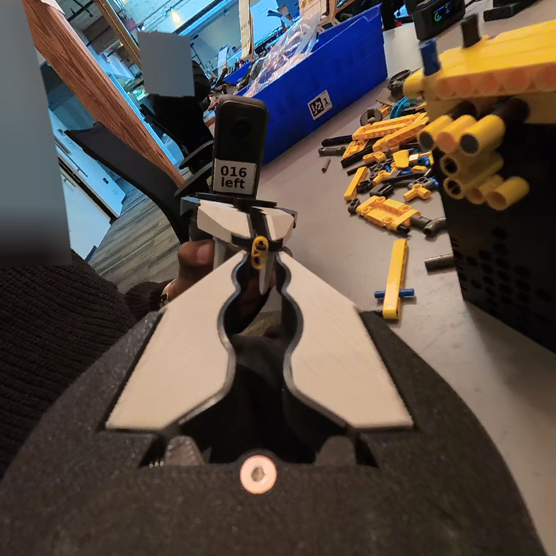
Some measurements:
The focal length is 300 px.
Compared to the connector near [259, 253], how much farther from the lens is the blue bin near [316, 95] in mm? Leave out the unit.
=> 365
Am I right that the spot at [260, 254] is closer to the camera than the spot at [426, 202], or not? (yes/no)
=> Yes.
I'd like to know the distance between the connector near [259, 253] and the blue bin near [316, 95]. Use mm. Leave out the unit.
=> 472
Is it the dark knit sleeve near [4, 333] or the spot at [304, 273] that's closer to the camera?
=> spot at [304, 273]
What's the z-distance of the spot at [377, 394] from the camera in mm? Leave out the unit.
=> 71
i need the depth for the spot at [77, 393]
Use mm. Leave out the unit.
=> 67
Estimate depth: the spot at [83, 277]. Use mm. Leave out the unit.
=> 245
